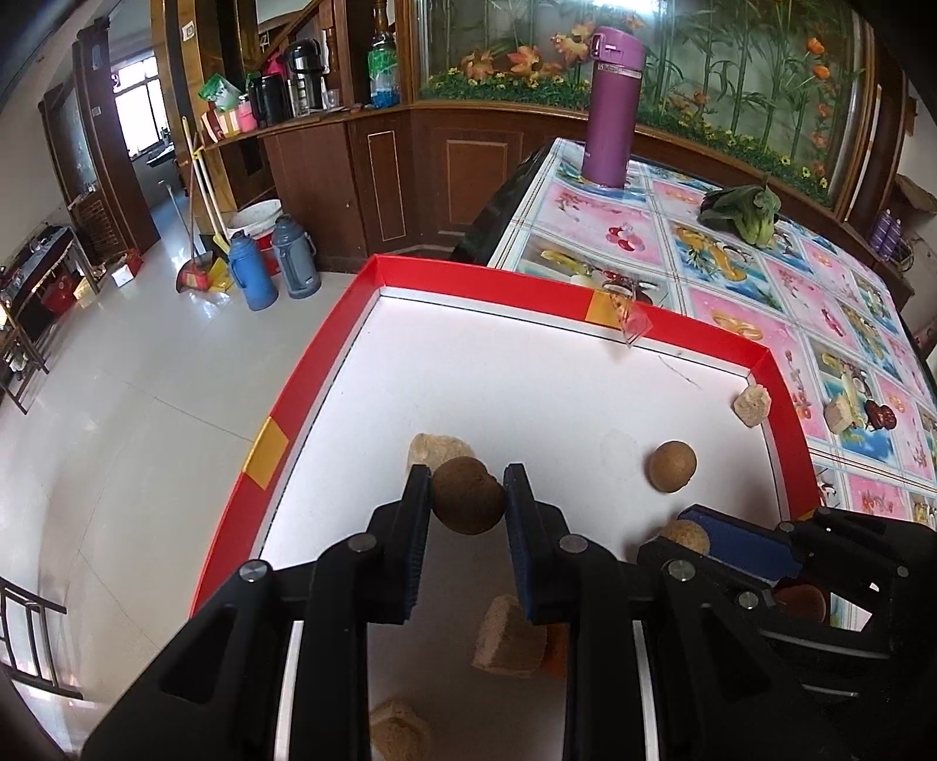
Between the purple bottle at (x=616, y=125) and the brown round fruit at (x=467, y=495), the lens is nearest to the brown round fruit.
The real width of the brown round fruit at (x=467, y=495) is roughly 2.2 centimeters.
